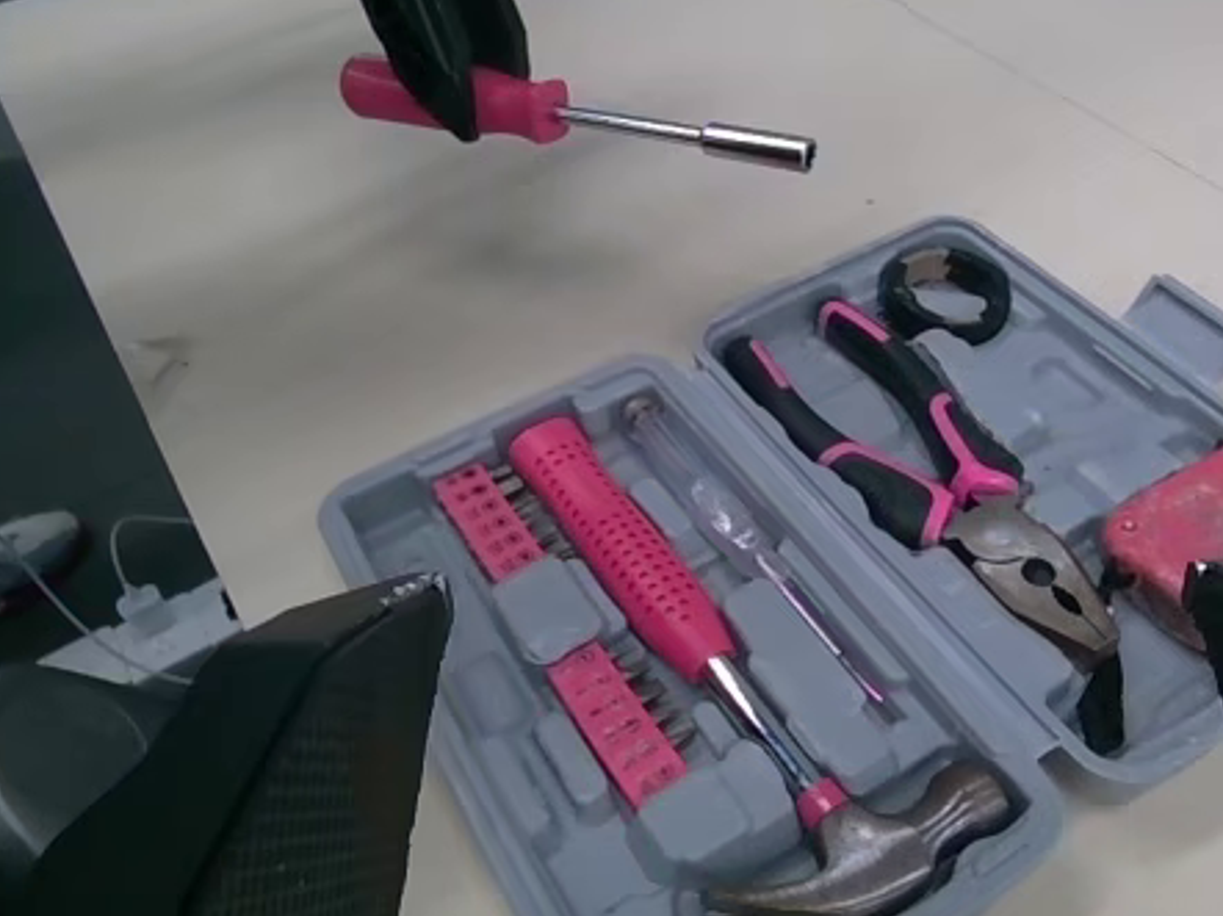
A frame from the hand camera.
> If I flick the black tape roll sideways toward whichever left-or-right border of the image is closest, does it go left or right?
right
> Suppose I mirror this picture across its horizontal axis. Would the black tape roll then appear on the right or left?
right
